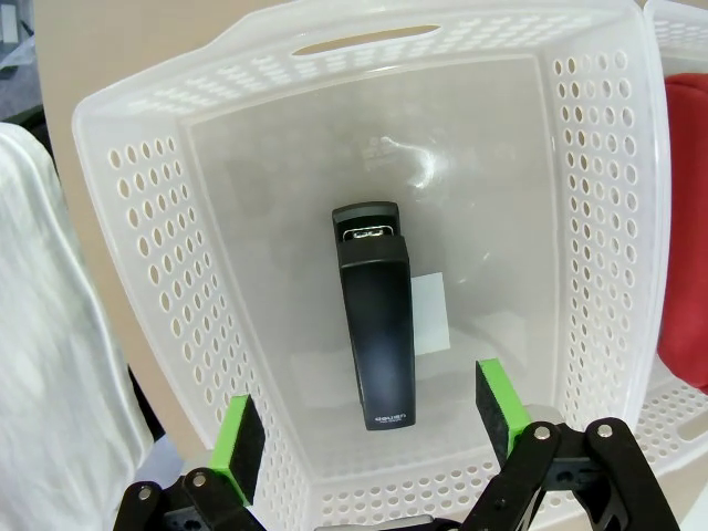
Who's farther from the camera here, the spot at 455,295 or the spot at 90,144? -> spot at 455,295
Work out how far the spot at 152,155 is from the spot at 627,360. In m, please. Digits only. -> 0.236
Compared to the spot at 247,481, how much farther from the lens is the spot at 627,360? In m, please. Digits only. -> 0.058
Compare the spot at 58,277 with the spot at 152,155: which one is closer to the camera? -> spot at 152,155
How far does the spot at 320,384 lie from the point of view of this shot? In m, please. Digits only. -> 0.223
